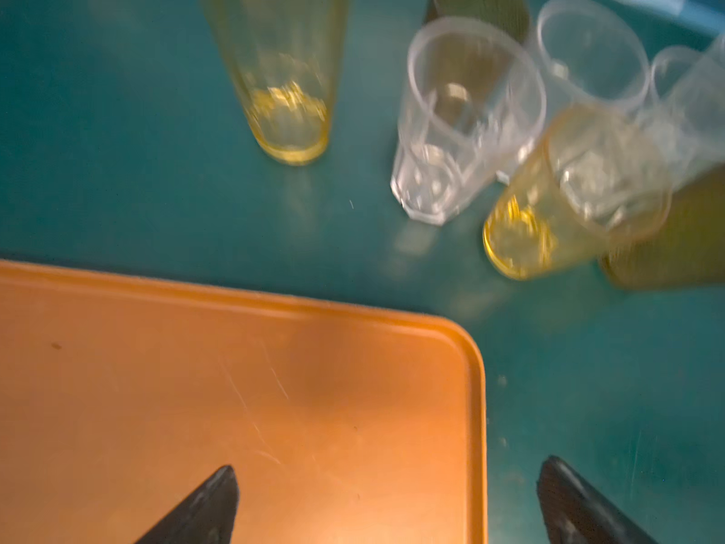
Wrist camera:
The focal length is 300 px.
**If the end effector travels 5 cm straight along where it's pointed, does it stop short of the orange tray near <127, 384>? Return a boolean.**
true

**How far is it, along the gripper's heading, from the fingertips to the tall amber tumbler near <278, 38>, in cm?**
For the fingertips to be even with the tall amber tumbler near <278, 38>, the arm must advance 12.1 cm.

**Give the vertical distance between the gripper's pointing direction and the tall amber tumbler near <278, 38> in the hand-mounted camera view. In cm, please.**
The vertical component of the tall amber tumbler near <278, 38>'s offset from the gripper axis, in the wrist image, is 12.6 cm up.

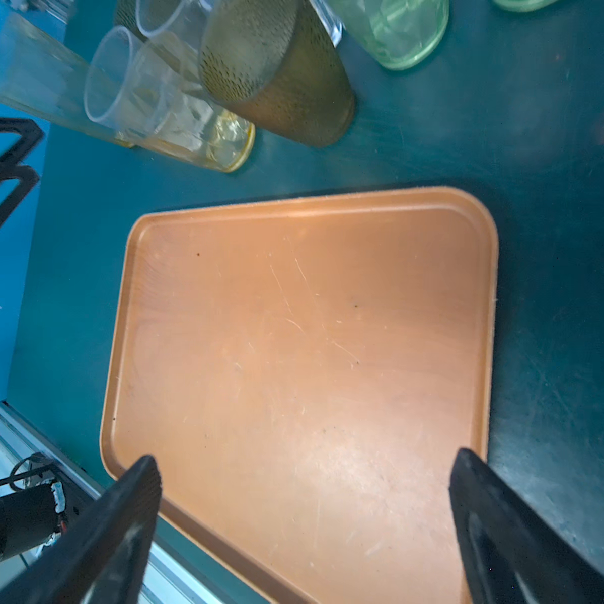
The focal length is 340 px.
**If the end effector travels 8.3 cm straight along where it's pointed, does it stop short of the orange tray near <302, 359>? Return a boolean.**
true

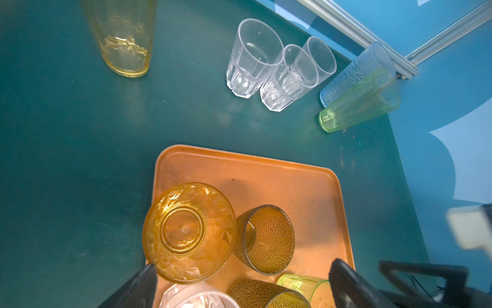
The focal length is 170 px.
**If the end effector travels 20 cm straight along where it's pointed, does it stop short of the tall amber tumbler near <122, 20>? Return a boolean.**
false

